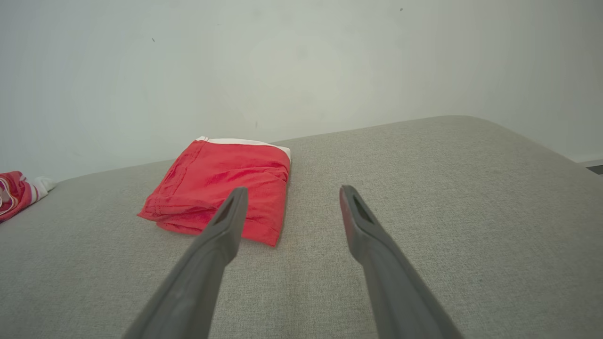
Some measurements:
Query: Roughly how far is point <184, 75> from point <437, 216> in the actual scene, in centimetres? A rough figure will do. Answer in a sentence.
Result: Going straight from point <184, 75> to point <437, 216> covers 64 centimetres.
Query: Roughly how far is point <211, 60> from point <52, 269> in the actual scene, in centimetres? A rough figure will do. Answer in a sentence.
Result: Going straight from point <211, 60> to point <52, 269> covers 51 centimetres.
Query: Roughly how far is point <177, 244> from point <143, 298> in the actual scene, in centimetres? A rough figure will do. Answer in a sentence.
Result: Going straight from point <177, 244> to point <143, 298> covers 6 centimetres.
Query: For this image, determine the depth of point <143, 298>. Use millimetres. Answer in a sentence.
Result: The depth of point <143, 298> is 215 millimetres.
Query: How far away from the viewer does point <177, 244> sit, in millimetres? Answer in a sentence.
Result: Relative to the camera, point <177, 244> sits at a depth of 260 millimetres.
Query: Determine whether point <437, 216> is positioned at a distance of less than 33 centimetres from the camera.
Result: Yes.
